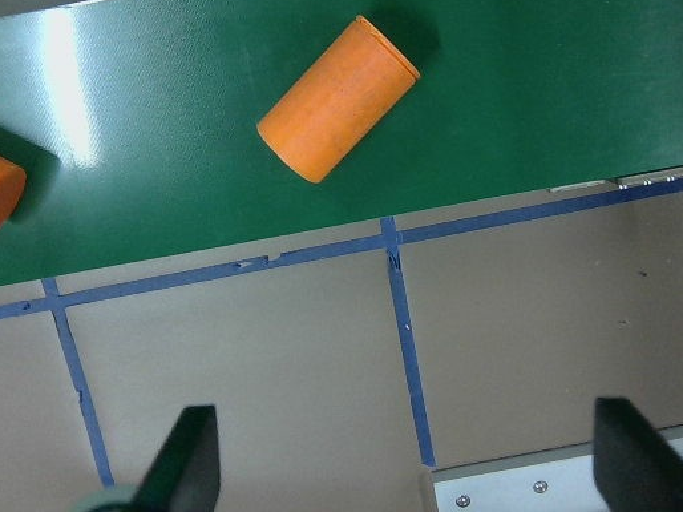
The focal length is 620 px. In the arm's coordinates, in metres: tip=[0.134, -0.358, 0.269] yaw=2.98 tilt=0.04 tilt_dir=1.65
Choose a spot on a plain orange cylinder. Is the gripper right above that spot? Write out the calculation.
Plain orange cylinder: at (360, 76)
Spot straight below the gripper: (370, 217)
Gap right in the picture ≈ -0.006 m
Gap up in the picture ≈ 0.093 m
Picture right, in the arm's axes = (cos(yaw), sin(yaw)) = (cos(2.98), sin(2.98)) = (-0.987, 0.161)
Picture up, in the arm's axes = (-sin(yaw), cos(yaw)) = (-0.161, -0.987)
Move = gap right · picture right + gap up · picture up = -0.006 · (-0.987, 0.161) + 0.093 · (-0.161, -0.987) = (-0.009, -0.093) m
Target = tip + move = (0.134, -0.358) + (-0.009, -0.093) = (0.125, -0.451) m
Distance to move = √((-0.009)² + (-0.093)²) = 0.093 m
Lined up (within 0.02 m)? 0.093 ≥ 0.02, so no
